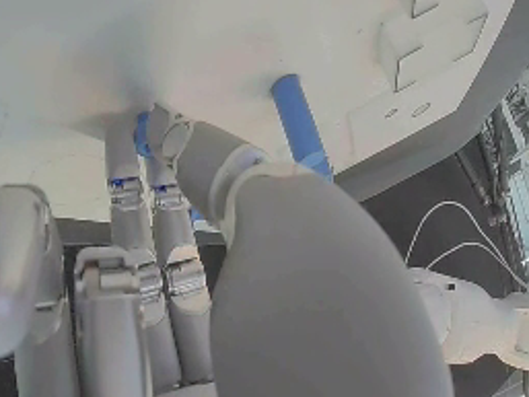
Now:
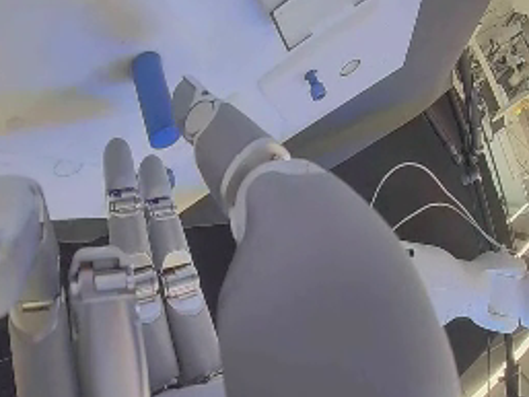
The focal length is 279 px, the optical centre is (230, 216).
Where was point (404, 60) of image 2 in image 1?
[458, 106]
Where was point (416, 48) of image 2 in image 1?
[470, 96]
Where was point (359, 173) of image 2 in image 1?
[392, 204]
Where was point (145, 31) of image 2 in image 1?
[289, 56]
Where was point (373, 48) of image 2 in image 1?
[440, 94]
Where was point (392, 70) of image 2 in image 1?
[446, 114]
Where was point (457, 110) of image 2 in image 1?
[486, 152]
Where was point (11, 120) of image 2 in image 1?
[129, 109]
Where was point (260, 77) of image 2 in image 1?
[353, 110]
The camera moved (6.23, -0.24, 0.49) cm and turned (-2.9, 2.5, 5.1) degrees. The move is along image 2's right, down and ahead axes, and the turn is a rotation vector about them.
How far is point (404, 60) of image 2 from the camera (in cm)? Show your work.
Same point in image 1: (458, 106)
Lens distortion: too large to triangulate
Depth: about 29.4 cm
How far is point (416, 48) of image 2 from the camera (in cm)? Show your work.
Same point in image 1: (470, 96)
Lens distortion: too large to triangulate
Depth: about 27.4 cm
